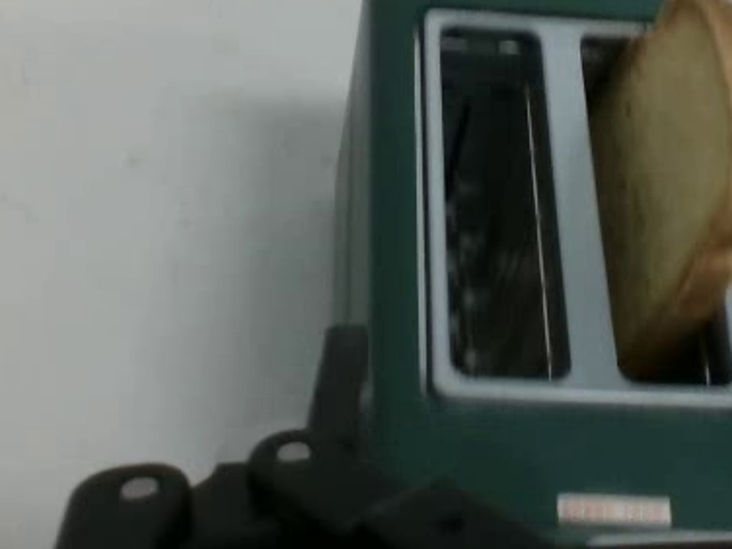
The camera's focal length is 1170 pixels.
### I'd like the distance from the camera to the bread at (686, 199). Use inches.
13.7 inches

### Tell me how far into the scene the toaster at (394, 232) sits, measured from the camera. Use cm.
35.5 centimeters

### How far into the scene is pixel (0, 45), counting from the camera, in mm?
573 millimeters

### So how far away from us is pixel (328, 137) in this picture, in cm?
56.4 centimeters

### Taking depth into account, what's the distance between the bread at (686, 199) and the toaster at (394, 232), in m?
0.088 meters

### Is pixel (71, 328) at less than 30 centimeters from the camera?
nope

